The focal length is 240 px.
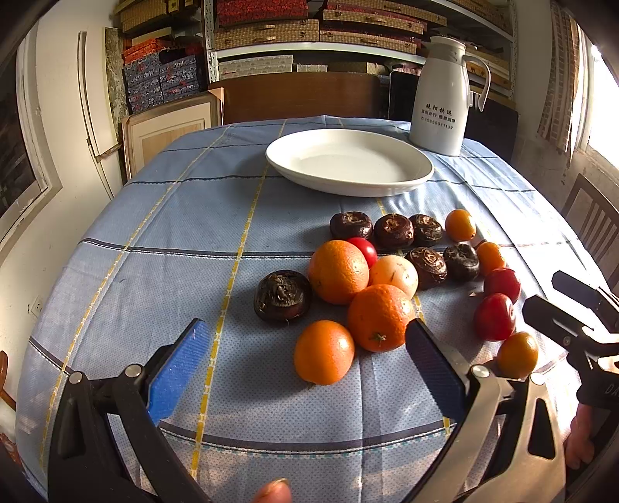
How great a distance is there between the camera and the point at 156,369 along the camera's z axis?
6.6 centimetres

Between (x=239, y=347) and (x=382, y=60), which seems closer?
(x=239, y=347)

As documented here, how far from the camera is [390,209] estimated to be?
10.98 inches

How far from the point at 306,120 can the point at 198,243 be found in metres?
0.534

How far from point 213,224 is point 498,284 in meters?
0.301

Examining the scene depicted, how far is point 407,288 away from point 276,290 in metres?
0.095

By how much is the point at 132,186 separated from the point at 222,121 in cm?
90.2

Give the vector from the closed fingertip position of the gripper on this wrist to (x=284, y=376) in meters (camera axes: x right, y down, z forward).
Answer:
(-0.014, 0.045, 0.012)

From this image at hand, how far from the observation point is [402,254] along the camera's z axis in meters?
0.223

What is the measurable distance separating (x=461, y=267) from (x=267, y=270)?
0.588 feet

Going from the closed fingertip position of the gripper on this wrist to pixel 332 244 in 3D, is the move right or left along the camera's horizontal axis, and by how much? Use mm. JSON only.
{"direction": "right", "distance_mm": 19}

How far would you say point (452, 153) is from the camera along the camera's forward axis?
17.95 inches

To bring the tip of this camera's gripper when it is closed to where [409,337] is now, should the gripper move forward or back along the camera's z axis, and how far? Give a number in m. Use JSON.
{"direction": "back", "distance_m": 0.025}

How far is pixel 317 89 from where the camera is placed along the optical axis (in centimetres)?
101.2

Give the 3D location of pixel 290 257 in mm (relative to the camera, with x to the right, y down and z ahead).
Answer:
(-15, 2, 223)

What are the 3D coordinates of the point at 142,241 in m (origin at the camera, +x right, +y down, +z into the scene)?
(-0.202, -0.017, 0.243)

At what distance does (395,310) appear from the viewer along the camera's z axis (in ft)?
0.434

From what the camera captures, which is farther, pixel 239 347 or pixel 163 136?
pixel 163 136

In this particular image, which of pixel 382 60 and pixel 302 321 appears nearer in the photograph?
pixel 302 321

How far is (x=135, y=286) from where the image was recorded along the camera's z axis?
0.636ft

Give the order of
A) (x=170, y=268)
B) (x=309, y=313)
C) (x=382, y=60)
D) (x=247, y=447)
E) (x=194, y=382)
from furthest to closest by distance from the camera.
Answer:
(x=382, y=60)
(x=170, y=268)
(x=309, y=313)
(x=194, y=382)
(x=247, y=447)

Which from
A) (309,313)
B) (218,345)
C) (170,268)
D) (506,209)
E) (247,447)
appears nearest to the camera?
(247,447)

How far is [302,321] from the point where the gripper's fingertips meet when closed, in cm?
4.5

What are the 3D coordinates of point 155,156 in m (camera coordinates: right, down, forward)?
(-0.360, -0.234, 0.452)

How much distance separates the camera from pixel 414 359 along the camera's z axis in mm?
97

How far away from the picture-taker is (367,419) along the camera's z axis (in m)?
0.118

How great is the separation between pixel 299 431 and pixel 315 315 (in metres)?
0.087
